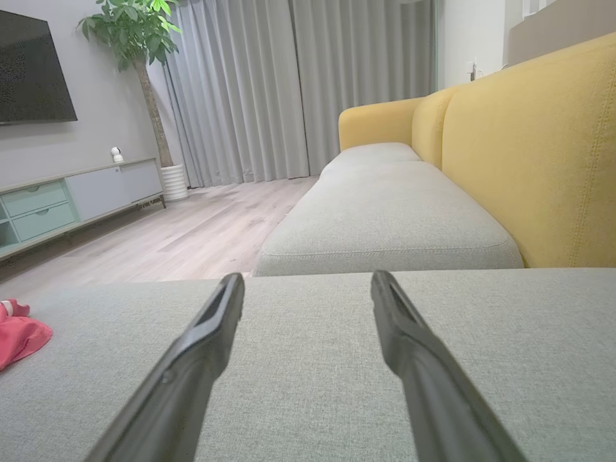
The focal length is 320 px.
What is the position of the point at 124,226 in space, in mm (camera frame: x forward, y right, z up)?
(2642, -1546, 35)

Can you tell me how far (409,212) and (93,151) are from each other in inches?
119.91

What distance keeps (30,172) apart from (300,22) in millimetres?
2877

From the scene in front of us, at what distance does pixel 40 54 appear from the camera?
2279 mm

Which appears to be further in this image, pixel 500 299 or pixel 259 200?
pixel 259 200

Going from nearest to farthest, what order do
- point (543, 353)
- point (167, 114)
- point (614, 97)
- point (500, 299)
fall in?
point (543, 353)
point (500, 299)
point (614, 97)
point (167, 114)

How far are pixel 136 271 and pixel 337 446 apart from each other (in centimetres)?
170.6

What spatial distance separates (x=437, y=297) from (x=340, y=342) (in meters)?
0.142

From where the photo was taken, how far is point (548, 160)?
569 mm

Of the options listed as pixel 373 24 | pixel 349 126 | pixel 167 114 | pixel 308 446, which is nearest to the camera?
pixel 308 446

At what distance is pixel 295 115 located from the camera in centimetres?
377.3

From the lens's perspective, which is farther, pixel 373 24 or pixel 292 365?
pixel 373 24

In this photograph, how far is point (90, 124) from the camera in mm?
2792

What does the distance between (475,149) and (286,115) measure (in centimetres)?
308.8

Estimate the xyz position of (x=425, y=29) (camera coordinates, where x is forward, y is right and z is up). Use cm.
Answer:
(330.6, 117.3, 201.4)

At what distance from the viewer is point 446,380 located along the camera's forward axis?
6.8cm

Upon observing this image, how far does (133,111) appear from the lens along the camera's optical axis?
3.302m

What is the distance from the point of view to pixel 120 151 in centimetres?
311.7

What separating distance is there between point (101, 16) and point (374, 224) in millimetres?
3407

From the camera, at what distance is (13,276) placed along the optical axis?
1.790 m

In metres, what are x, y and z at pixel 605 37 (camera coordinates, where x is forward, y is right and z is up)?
(0.518, 0.485, 0.317)

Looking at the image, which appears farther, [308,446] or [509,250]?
[509,250]

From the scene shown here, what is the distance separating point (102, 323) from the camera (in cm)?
40.3
